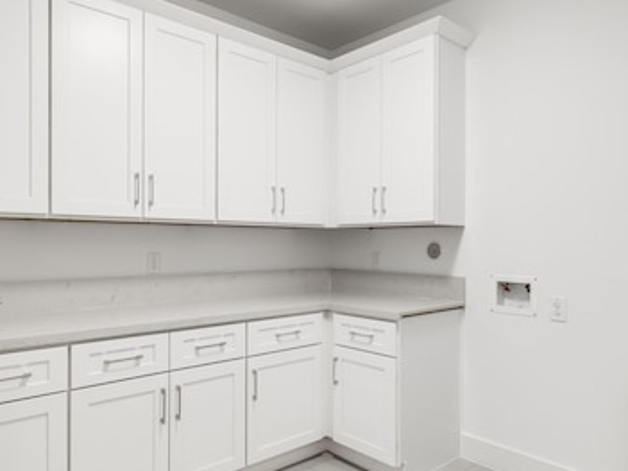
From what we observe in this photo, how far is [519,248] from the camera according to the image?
2.62 metres

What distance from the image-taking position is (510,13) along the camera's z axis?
2699mm

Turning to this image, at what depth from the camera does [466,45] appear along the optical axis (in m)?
2.85

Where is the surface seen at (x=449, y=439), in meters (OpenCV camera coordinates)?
(0.80, 1.21, 2.75)

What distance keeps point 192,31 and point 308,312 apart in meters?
1.64

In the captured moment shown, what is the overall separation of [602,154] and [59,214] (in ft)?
8.41

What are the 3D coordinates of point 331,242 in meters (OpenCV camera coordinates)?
(0.14, 0.06, 3.80)

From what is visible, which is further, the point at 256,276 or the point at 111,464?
the point at 256,276

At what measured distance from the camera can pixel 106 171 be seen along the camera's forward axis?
221cm

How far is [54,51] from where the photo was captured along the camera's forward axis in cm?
206

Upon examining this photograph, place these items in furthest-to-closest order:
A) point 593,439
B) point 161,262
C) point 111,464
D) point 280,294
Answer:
point 280,294 > point 161,262 > point 593,439 > point 111,464

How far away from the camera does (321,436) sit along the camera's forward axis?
8.98 feet

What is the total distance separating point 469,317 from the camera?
283 cm

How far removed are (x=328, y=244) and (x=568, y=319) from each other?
6.10ft

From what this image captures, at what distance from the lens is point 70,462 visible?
6.03ft

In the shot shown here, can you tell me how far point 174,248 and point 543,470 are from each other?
2401mm

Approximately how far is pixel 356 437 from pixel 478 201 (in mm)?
1533

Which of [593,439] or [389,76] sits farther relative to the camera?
[389,76]

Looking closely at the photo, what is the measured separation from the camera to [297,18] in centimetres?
326

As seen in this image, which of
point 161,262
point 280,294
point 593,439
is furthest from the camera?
point 280,294

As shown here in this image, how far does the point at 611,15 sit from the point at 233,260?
2.48 meters

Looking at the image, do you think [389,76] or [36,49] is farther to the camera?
[389,76]

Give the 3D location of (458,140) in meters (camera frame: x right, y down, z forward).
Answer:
(0.86, -0.56, 2.82)
